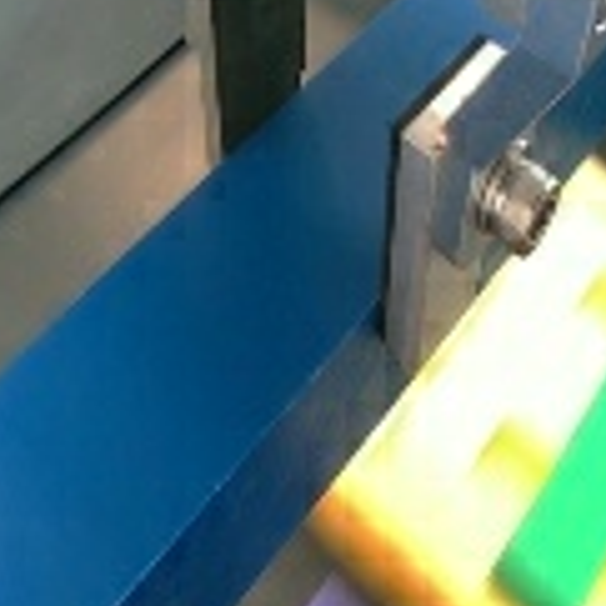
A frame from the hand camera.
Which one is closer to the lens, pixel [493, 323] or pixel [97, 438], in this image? pixel [97, 438]
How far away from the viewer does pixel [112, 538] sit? 12.1 centimetres
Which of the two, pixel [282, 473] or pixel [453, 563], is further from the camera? pixel [453, 563]
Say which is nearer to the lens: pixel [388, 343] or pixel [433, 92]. pixel [433, 92]
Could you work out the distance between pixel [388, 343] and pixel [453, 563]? 24.3 centimetres
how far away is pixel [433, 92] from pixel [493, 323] 32.6 centimetres
